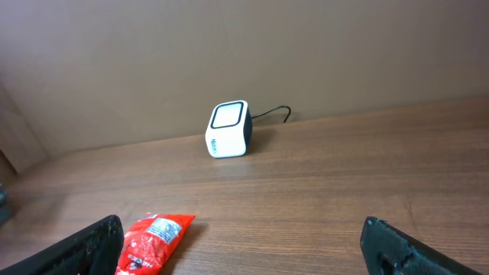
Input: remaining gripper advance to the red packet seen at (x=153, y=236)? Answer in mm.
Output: I'd say 169 millimeters.
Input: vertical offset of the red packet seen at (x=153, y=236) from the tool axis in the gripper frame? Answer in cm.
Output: Shift 18.4 centimeters down.
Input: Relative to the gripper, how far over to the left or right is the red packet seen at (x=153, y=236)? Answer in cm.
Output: Around 11.8 centimeters left.
